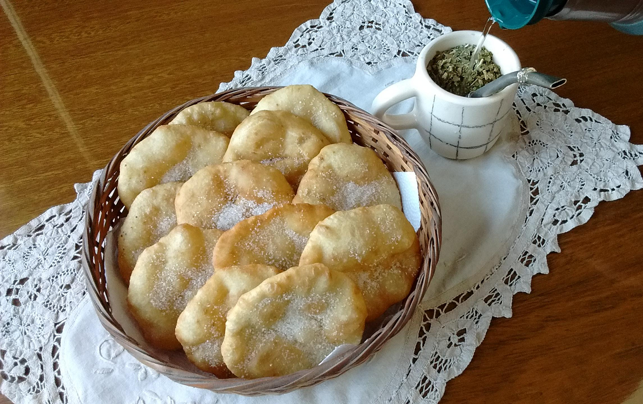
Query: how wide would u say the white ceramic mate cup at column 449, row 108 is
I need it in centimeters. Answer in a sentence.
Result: The true width of the white ceramic mate cup at column 449, row 108 is 10.9 centimeters.
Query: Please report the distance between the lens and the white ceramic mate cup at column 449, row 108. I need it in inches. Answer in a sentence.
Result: The distance from the camera to the white ceramic mate cup at column 449, row 108 is 20.7 inches.
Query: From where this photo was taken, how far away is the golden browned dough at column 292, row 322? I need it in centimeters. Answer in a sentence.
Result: Seen from the camera, the golden browned dough at column 292, row 322 lies at a depth of 43.4 centimeters.
